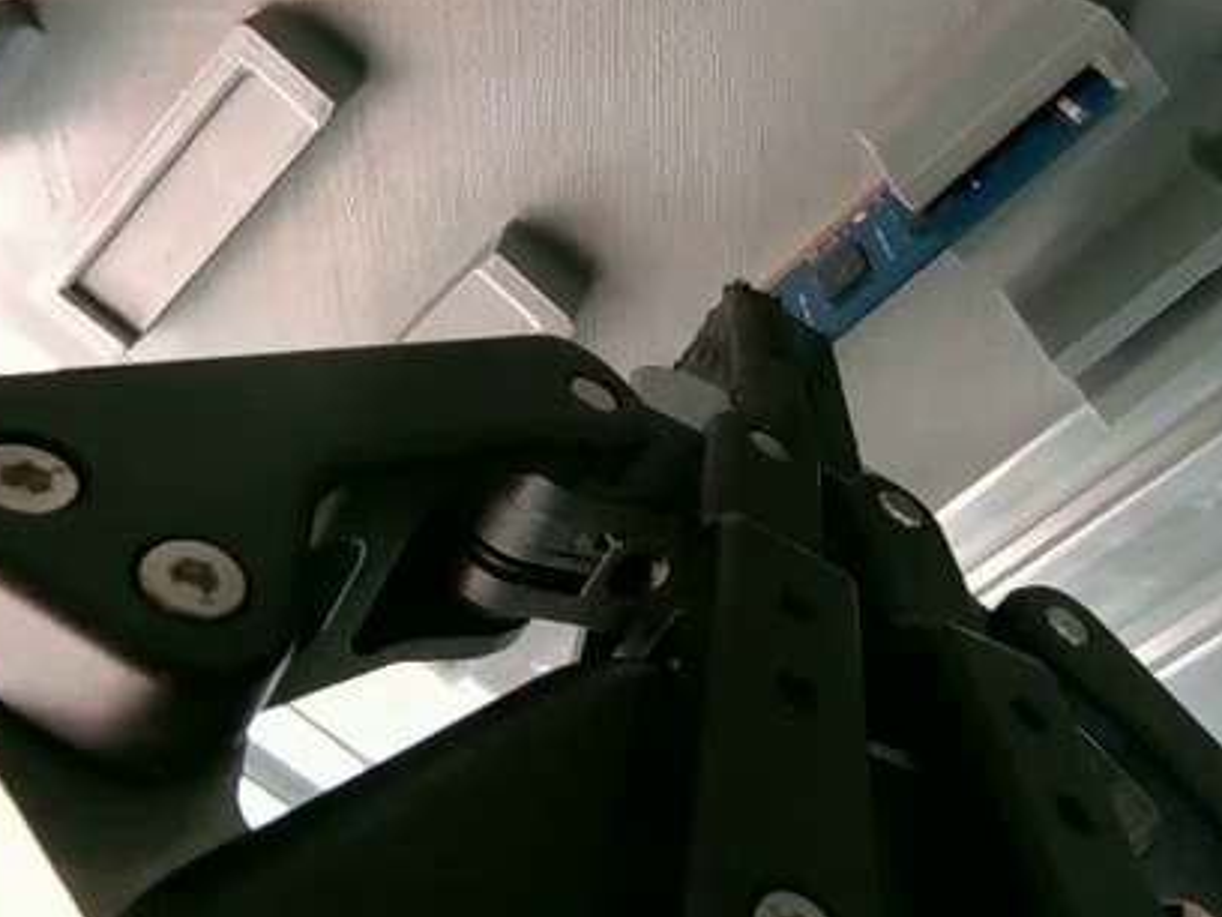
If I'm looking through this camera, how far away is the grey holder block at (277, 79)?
Close to 0.168 m.
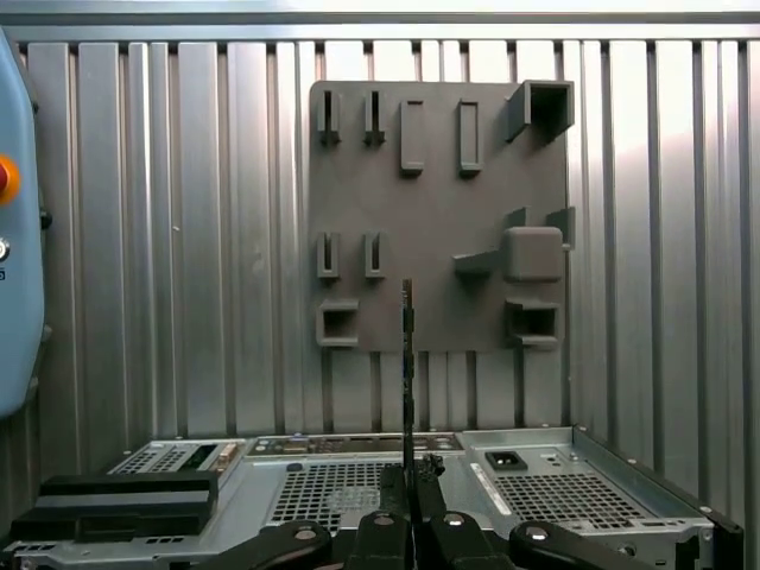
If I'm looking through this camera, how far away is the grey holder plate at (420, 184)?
Close to 0.377 m.
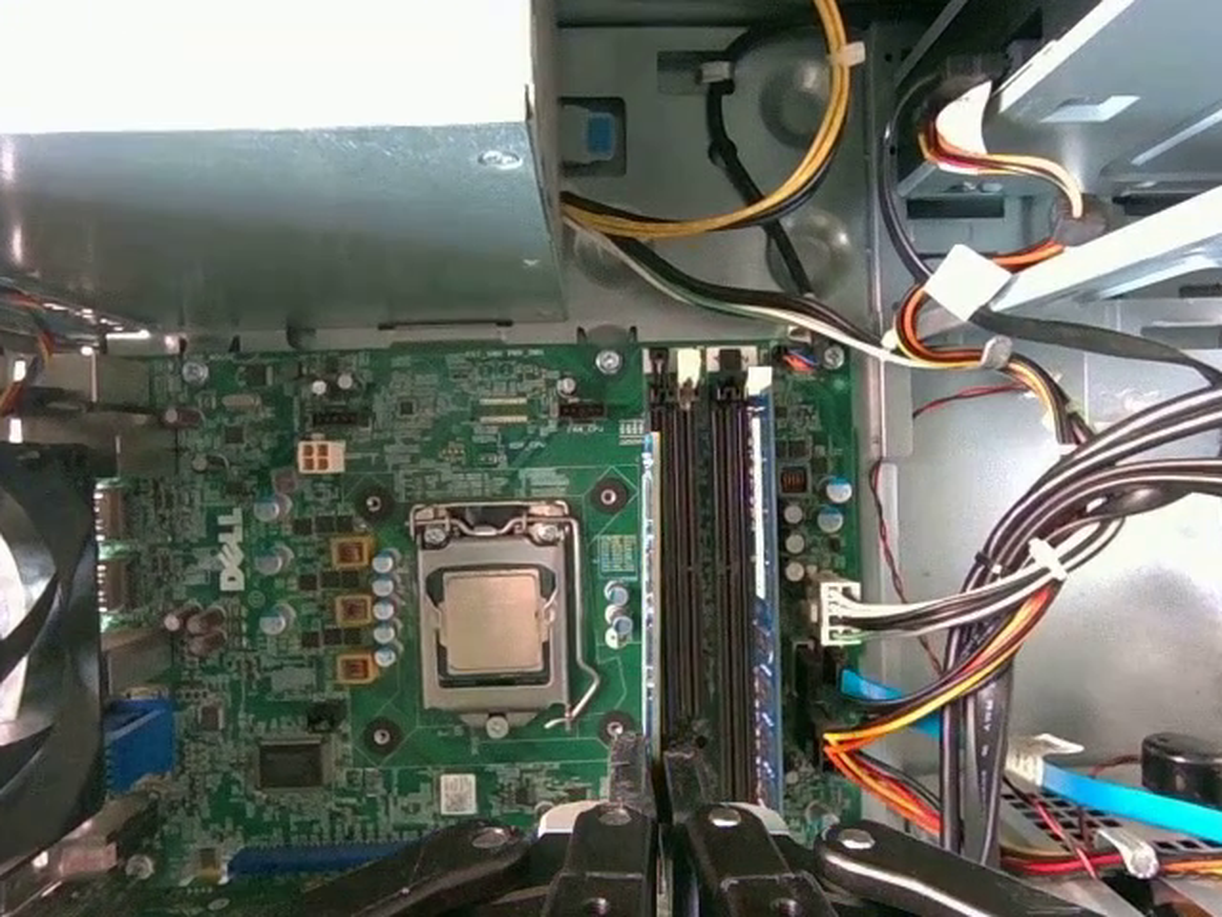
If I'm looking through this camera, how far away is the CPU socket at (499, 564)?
Close to 0.239 m.
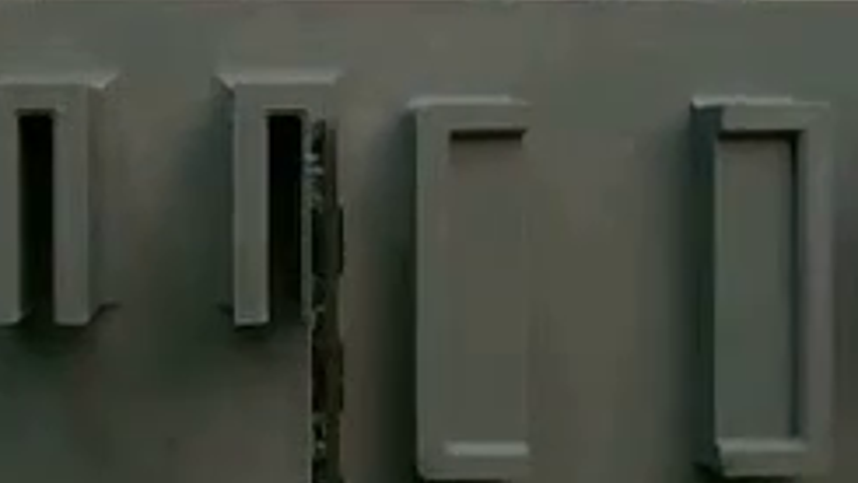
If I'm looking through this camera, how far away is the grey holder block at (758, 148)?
Close to 0.216 m.
